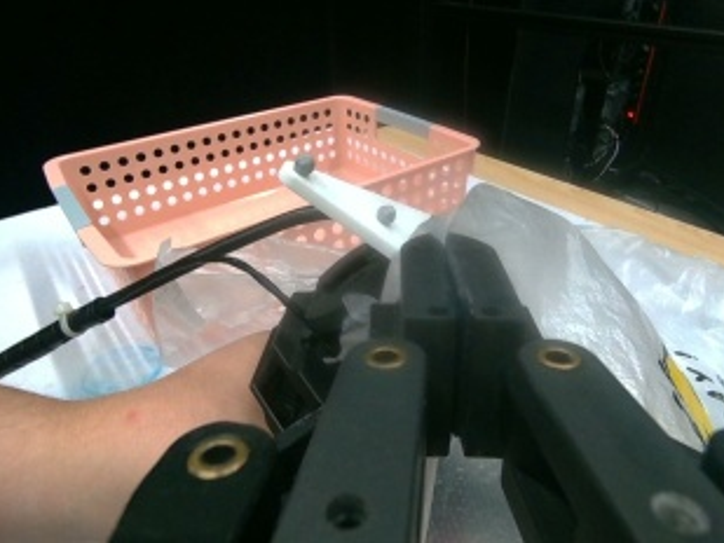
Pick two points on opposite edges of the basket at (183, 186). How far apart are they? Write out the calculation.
Real span ≈ 30.2 cm
Edge pixels: (70, 222), (468, 136)
Span in pixels = sqrt((468 - 70)^2 + (222 - 136)^2) = 407 px
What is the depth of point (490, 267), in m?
0.10
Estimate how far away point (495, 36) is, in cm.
139.9
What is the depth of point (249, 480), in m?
0.05
